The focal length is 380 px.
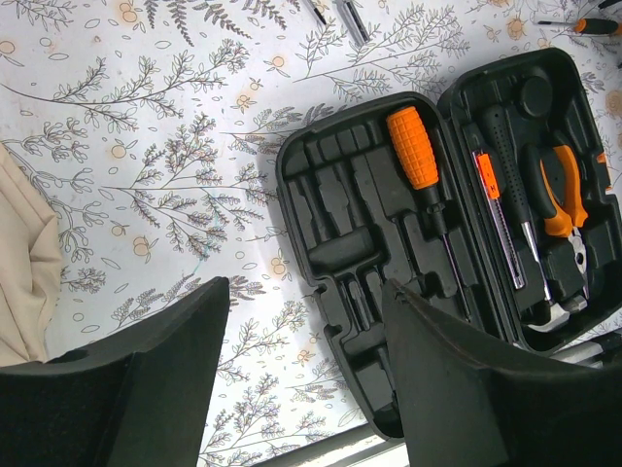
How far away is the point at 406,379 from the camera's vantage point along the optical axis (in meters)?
0.114

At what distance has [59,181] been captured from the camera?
0.249 metres

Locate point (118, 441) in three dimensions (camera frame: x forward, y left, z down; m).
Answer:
(0.067, 0.035, 0.036)

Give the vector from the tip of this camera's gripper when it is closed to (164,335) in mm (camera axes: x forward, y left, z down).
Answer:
(-61, 31, 4)

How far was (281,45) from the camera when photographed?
0.287 metres

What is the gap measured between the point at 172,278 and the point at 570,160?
1.164 ft

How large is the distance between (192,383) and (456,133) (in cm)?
27.3

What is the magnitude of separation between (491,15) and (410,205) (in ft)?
0.655

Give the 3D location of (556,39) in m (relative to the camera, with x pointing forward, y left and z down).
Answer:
(0.363, -0.237, -0.194)

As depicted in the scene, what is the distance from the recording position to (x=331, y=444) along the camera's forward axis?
311 mm

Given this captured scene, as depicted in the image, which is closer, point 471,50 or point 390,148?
point 390,148

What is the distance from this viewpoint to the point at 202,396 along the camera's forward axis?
0.116 m

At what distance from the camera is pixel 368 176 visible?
283mm

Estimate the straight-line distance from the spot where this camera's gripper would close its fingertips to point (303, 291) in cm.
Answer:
15.2

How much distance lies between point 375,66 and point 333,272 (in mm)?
173

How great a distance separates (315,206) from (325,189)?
1.4cm

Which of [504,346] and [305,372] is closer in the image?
[504,346]

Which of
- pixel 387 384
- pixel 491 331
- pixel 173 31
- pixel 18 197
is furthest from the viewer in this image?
pixel 491 331

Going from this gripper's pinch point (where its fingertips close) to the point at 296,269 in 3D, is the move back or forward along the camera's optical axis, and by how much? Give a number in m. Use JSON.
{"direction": "forward", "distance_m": 0.148}

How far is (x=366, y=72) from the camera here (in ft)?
1.012

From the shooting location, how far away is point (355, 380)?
0.933 ft

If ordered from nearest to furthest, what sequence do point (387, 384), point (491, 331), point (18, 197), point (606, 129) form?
point (18, 197) < point (387, 384) < point (491, 331) < point (606, 129)

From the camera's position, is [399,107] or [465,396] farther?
[399,107]

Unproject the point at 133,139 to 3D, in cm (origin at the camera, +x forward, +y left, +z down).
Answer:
(26.0, 12.5, -6.9)

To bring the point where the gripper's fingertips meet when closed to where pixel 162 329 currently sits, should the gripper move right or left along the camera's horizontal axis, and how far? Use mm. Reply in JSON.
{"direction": "left", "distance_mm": 33}

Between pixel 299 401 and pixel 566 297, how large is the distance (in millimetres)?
259

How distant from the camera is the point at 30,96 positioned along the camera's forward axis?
9.54 inches
